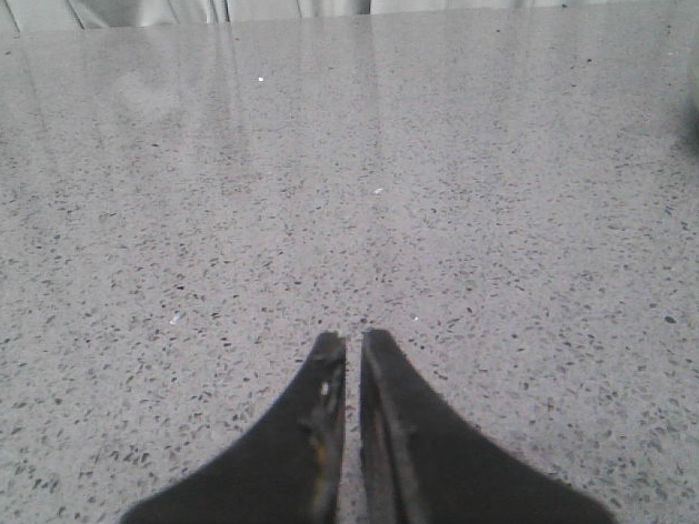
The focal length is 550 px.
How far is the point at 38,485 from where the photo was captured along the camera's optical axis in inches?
5.87

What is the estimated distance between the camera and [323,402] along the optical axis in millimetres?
82

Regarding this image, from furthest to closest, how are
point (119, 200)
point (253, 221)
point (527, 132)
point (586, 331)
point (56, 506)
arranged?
point (527, 132)
point (119, 200)
point (253, 221)
point (586, 331)
point (56, 506)

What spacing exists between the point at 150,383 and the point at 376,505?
0.112 m

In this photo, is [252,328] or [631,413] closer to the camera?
[631,413]

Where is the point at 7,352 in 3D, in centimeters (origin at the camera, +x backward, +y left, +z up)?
(-19.1, 11.7, -3.1)

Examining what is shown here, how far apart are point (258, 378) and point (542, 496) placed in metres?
0.130

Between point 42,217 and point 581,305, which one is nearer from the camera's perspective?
point 581,305

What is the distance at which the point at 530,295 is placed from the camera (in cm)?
20.3

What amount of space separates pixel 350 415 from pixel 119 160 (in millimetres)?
261

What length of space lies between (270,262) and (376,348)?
0.131 metres

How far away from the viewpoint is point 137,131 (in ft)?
1.144

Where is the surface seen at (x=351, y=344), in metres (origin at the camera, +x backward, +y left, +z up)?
(-0.104, 0.000, -0.016)

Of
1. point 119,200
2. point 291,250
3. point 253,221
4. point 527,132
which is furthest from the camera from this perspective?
point 527,132

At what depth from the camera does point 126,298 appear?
0.695ft

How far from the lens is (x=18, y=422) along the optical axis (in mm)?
166

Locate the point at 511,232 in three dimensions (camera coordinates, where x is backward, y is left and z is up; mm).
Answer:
(-237, -70, 13)

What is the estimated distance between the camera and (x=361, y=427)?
10.5cm

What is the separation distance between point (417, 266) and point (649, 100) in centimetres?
23.8

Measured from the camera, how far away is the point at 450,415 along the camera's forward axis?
79 mm

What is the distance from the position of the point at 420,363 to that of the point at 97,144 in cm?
25.7

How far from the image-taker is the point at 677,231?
23.2 centimetres
